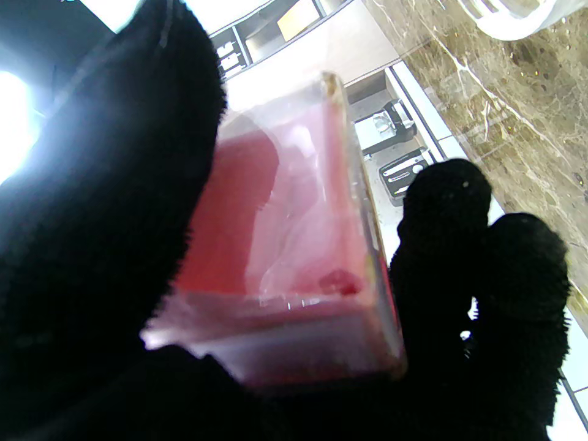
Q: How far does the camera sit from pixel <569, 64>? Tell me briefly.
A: Roughly 22.1 cm.
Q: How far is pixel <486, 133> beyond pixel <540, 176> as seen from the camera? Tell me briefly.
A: Looks like 7.7 cm.
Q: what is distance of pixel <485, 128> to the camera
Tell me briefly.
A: 40.2 cm, roughly.
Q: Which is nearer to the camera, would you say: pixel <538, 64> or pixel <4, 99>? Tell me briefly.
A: Going with pixel <538, 64>.
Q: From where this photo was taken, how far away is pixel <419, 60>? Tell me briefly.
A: Looks like 52.5 cm.
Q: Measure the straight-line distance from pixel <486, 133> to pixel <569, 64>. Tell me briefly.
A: That's roughly 19.1 cm.
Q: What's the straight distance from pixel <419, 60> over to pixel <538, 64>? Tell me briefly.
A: Around 30.2 cm, point to point.
